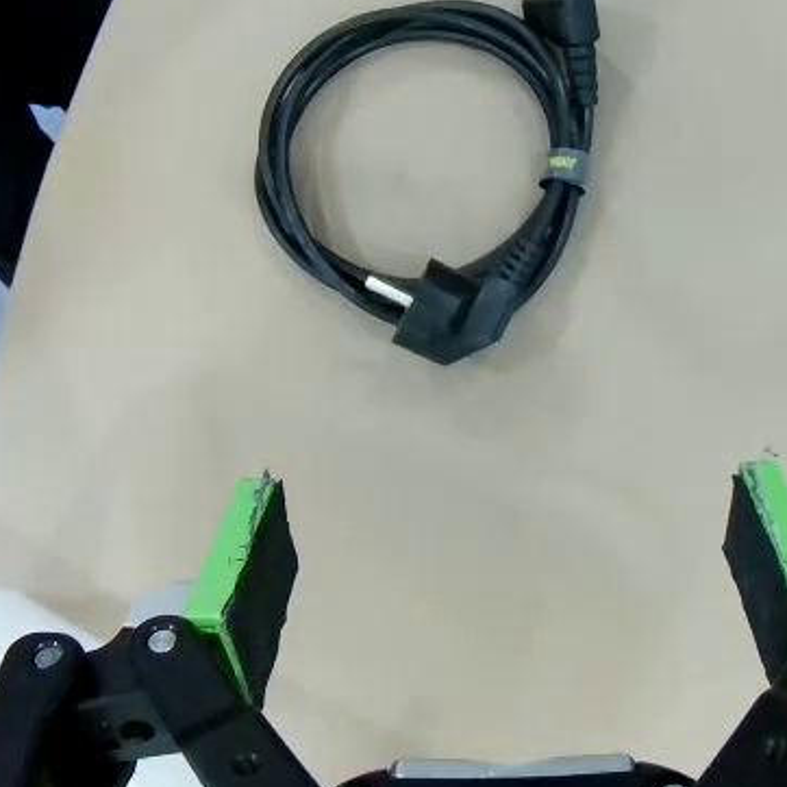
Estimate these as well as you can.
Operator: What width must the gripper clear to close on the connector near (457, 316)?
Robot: 1.5 inches.
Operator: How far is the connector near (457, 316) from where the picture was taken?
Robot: 11.8 inches.
